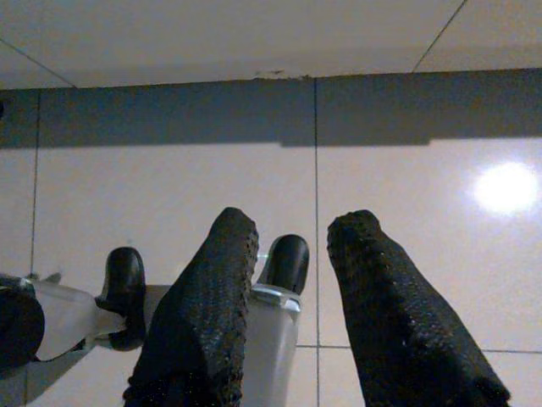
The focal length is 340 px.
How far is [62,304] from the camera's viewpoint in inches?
15.78

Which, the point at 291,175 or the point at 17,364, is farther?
the point at 291,175

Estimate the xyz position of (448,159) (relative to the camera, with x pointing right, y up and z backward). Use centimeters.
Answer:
(32.6, 6.8, -61.5)

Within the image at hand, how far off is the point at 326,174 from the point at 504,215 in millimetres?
324

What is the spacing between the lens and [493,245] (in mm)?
597

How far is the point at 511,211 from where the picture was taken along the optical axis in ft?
1.960

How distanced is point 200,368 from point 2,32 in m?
0.591

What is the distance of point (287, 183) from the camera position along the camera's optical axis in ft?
2.092

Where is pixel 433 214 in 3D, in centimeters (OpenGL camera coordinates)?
(29.6, -3.3, -61.2)

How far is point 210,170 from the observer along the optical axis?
2.141 ft

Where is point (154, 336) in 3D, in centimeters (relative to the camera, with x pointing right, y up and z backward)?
(-2.1, -2.5, -6.1)

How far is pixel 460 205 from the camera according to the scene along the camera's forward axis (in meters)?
0.610

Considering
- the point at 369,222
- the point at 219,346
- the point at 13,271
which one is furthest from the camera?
the point at 13,271

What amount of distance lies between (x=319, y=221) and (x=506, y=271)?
1.110ft

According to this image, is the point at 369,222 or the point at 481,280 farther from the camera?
the point at 481,280

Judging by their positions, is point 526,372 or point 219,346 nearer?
point 219,346

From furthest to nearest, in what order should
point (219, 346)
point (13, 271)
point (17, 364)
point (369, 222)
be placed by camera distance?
point (13, 271) → point (17, 364) → point (369, 222) → point (219, 346)

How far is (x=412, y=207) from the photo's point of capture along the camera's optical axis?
61.5 centimetres

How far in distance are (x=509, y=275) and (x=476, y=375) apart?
66.9 centimetres

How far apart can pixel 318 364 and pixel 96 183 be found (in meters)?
0.543

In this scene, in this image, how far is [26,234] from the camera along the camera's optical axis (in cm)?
67.8

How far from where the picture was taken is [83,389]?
0.636 m

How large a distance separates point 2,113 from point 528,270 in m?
1.059
